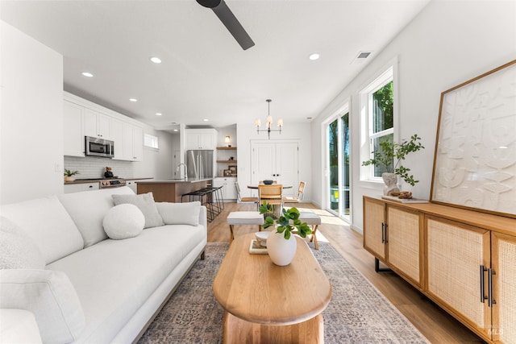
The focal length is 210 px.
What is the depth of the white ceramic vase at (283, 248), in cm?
130.8
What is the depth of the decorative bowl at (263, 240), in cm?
161.5
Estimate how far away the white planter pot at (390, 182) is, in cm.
213.3
